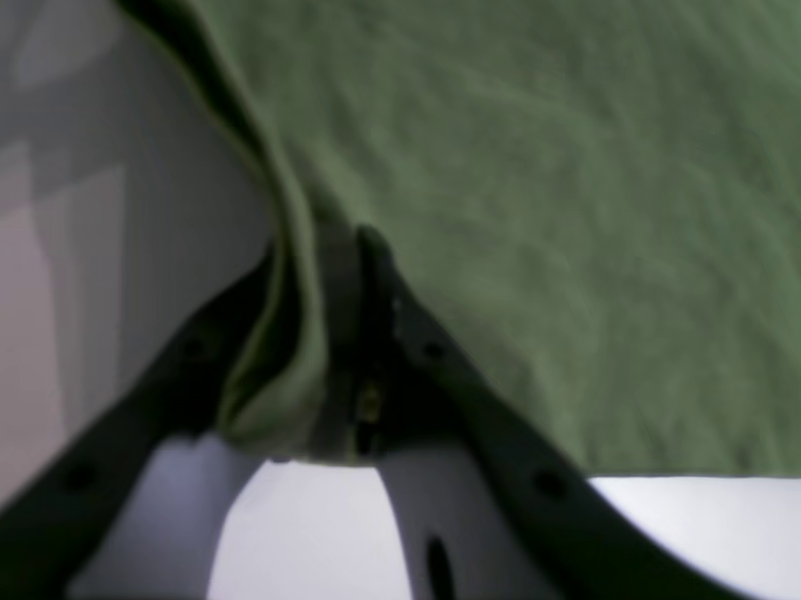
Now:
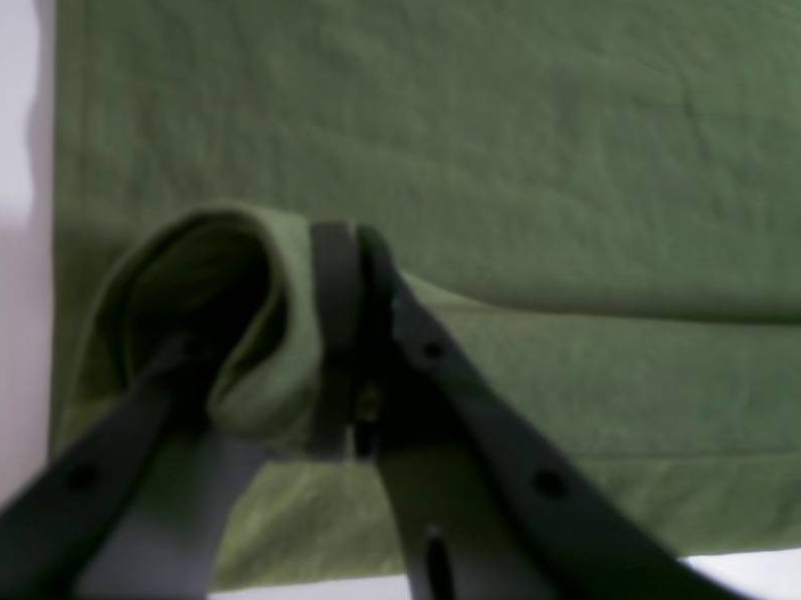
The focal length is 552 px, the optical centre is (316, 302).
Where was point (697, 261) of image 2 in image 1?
[764, 37]
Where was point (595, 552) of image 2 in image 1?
on the gripper
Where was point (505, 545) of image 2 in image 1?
on the gripper
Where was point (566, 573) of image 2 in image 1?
on the gripper
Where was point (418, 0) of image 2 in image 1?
out of view
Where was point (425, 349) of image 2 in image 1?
on the gripper
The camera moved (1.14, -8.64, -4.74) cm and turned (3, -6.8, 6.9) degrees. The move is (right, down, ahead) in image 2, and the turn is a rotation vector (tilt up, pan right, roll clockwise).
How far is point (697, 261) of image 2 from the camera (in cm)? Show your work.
Match in image 1: (764, 37)
Lens distortion: small
Without the rotation = (764, 37) rotated by (-3, 6.8, -6.9) degrees = (831, -14)
Parallax in y = -14 - 261 = -275 px
Pixels from centre = -14 - 302 = -316 px
Depth = (focal length * move down - pixels from centre * move ahead) / parallax = (552 * (-8.64) - (-316) * (-4.74)) / (-275) = (-4769.28 - 1497.84) / (-275) = -6267.12 / (-275) = 22.8 cm
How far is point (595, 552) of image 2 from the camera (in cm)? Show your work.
Match in image 1: it moves with the camera, so can't triangulate
Depth ≈ 5.6 cm
